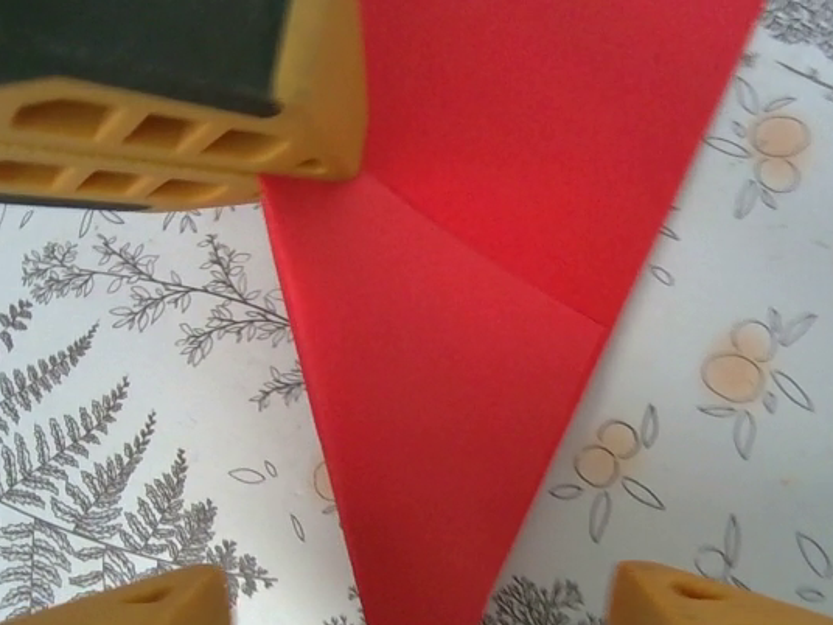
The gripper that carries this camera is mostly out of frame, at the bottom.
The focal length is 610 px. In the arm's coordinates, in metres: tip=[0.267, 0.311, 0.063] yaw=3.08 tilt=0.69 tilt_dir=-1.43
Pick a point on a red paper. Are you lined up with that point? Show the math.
Red paper: pixel (457, 279)
Spot straight below the gripper: (449, 569)
Offset right in the image ~ 0.003 m
Offset up in the image ~ 0.063 m
Image right, in the arm's axes = (cos(yaw), sin(yaw)) = (cos(3.08), sin(3.08)) = (-0.998, 0.062)
Image up, in the arm's axes = (-sin(yaw), cos(yaw)) = (-0.062, -0.998)
Move = offset right * image right + offset up * image up = 0.003 * (-0.998, 0.062) + 0.063 * (-0.062, -0.998) = (-0.007, -0.063) m
New position = tip + move = (0.267, 0.311) + (-0.007, -0.063) = (0.260, 0.248) m
Length of the move = sqrt((-0.007)**2 + (-0.063)**2) = 0.063 m
Lined up (within 0.02 m)? 0.063 >= 0.02, so no
